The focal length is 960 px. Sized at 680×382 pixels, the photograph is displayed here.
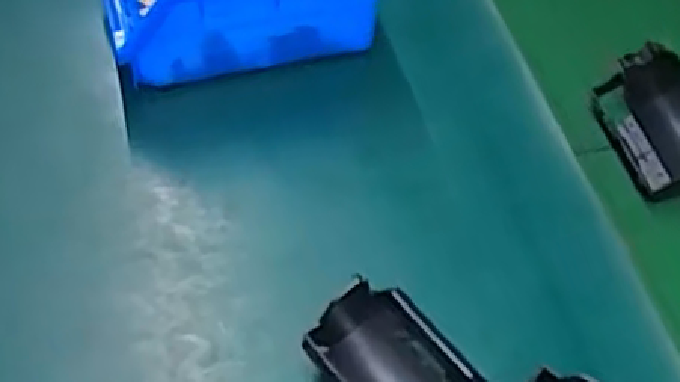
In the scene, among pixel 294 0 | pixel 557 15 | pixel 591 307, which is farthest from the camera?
pixel 557 15

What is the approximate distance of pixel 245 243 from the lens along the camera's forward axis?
0.431 metres

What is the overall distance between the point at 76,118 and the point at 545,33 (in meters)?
0.288

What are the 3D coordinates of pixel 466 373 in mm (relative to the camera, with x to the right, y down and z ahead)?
(52, 74, 398)

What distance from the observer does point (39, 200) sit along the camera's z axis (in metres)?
0.451

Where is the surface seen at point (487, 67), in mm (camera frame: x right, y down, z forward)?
(75, -63, 483)

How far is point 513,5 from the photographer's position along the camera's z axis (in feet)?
1.941

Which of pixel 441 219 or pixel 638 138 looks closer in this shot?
pixel 441 219

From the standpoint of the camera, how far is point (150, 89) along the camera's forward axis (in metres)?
0.479

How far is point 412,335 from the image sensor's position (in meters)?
0.403

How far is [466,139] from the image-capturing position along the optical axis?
46.2 cm

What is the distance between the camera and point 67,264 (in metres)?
0.427

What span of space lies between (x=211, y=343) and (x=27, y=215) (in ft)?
0.373

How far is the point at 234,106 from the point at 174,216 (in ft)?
0.235

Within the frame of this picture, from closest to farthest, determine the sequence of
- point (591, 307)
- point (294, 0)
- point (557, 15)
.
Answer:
point (591, 307) < point (294, 0) < point (557, 15)

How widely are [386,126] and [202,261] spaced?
113 mm

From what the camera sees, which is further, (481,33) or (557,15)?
(557,15)

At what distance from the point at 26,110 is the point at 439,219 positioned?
0.220 meters

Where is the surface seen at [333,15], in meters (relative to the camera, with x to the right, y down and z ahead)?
(-0.003, -0.087, 0.474)

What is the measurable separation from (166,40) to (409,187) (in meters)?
0.134

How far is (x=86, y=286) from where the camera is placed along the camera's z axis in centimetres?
41.9

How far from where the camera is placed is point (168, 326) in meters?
0.406

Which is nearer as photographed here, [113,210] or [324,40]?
[113,210]
